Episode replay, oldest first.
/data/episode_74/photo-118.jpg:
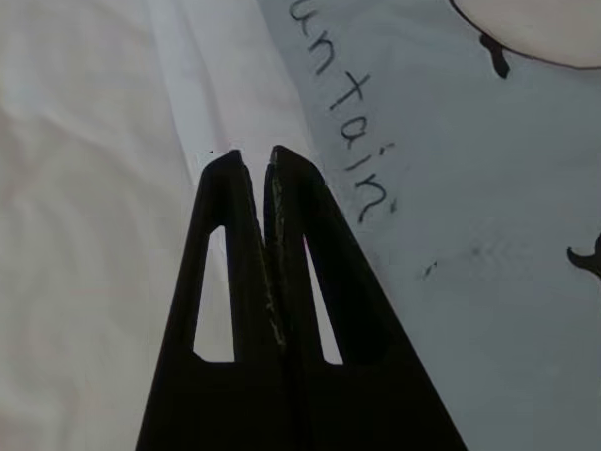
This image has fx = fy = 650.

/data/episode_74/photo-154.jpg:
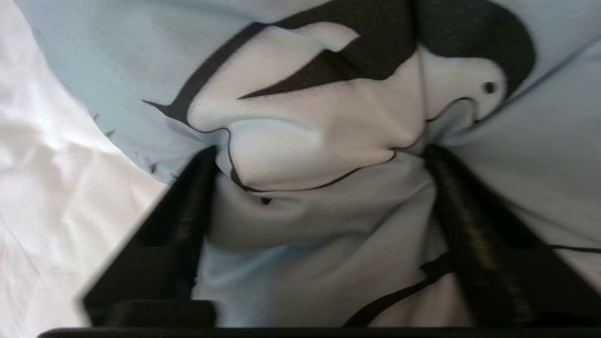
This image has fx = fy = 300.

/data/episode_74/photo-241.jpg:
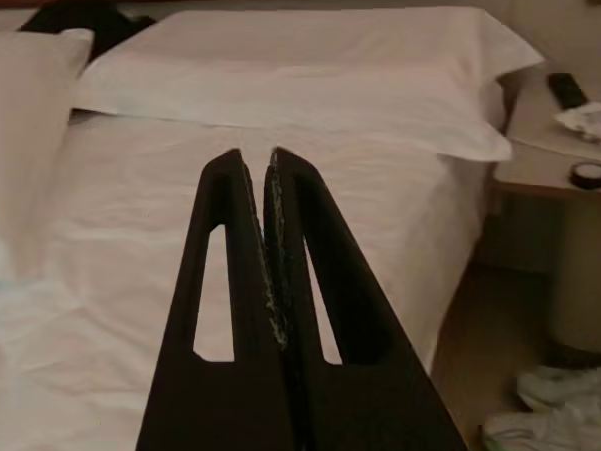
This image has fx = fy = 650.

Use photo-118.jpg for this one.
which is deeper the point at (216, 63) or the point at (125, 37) point at (125, 37)
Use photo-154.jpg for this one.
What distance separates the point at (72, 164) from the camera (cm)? 24.1
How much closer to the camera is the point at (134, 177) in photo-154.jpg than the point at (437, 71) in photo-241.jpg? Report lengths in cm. 86.8
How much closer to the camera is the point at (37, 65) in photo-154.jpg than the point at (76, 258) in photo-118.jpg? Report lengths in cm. 12.9
